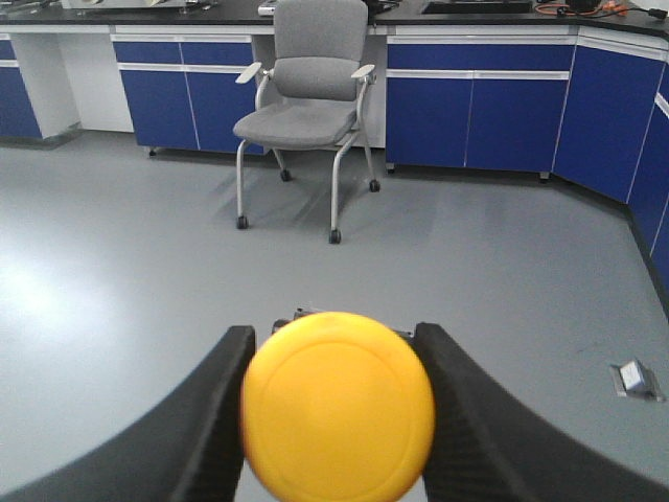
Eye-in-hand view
Tell me how far into the scene the spot at pixel (397, 217) sits, measured from the camera. (in centimetres)
228
Give the depth of the spot at pixel (613, 241) relative to the camera. (in centimetres)
202
Of the spot at pixel (135, 93) and the spot at pixel (298, 91), which sits deeper in the scene?
spot at pixel (135, 93)
What's the depth of the spot at pixel (290, 222) in this frame (centimetres)?
228
